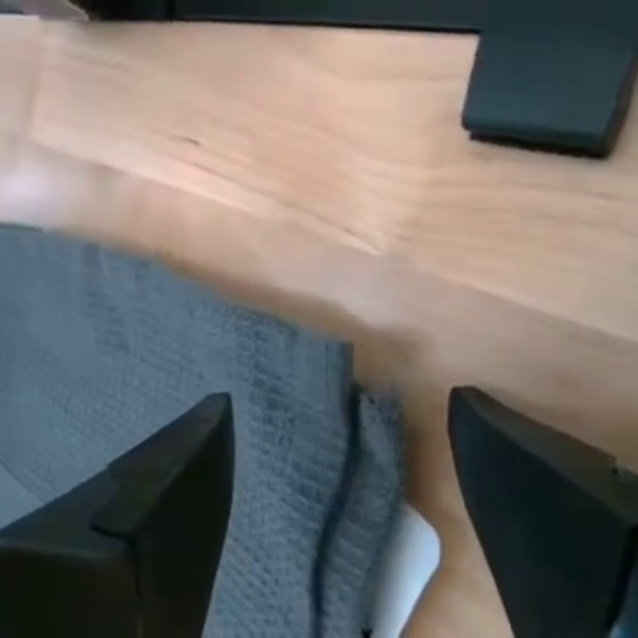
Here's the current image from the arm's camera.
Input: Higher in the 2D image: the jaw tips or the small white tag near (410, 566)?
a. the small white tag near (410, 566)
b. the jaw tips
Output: b.
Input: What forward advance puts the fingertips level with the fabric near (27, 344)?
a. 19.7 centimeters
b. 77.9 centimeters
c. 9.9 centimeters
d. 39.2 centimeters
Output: c.
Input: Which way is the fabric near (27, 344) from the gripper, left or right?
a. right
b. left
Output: b.
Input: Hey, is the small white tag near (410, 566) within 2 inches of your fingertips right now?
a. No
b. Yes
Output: b.
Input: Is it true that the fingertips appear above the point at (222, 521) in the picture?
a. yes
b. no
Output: a.
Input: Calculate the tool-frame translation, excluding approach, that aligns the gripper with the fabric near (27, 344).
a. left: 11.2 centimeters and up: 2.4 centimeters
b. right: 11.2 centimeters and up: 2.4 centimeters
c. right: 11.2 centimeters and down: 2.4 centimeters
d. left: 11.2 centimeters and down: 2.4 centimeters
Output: d.
